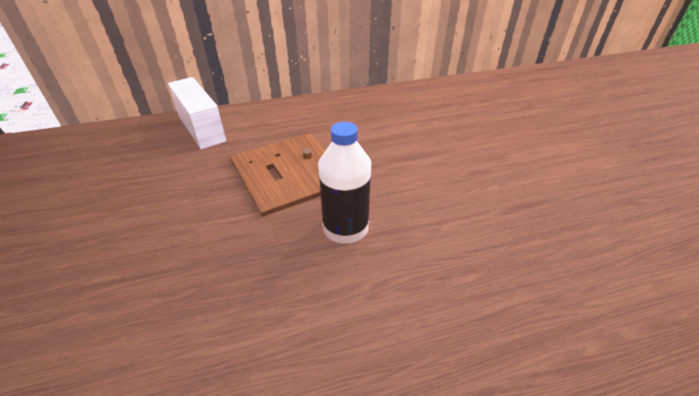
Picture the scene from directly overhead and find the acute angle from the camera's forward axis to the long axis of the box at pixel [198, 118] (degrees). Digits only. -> 34
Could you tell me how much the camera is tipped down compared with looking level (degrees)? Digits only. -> 42
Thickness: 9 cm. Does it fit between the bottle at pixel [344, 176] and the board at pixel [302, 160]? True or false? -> False
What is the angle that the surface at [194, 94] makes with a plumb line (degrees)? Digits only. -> 90
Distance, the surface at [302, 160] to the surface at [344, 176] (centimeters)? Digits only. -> 22
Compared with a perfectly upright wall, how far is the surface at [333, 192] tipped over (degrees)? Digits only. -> 0
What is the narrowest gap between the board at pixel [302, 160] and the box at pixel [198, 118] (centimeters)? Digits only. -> 6
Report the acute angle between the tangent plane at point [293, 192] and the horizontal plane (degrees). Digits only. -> 0
